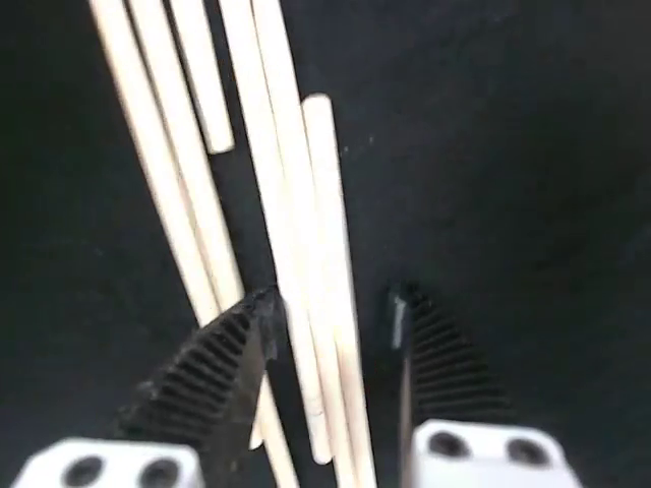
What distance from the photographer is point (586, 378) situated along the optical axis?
134 mm

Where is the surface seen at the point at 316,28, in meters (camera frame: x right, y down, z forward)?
(0.000, -0.042, 0.093)

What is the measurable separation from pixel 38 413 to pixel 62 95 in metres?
0.089

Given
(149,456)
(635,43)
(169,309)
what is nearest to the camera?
(149,456)

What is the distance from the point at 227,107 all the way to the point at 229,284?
4.2cm

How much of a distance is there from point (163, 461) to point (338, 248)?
0.190ft

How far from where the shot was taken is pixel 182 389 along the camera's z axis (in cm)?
9.2

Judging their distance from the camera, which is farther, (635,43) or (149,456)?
(635,43)

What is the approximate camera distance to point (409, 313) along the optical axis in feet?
0.351

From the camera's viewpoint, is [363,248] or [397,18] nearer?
[397,18]

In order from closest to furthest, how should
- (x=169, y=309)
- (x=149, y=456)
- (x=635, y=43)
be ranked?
(x=149, y=456), (x=635, y=43), (x=169, y=309)

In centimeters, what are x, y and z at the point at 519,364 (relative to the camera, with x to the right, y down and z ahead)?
(5.6, 3.6, 13.1)

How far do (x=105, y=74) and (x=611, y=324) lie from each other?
140 millimetres

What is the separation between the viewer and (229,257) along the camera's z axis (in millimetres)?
111

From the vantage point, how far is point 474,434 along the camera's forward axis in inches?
3.02

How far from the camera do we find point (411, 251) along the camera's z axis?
11.4 cm

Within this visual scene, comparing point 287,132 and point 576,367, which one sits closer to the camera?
point 287,132

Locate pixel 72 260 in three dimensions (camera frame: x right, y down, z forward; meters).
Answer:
(-0.059, 0.006, 0.112)

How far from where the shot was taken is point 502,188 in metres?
0.109

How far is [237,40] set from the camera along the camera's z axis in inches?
3.60

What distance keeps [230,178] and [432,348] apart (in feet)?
0.191

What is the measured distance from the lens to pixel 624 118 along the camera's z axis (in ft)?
0.338

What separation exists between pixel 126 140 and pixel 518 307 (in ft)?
0.343
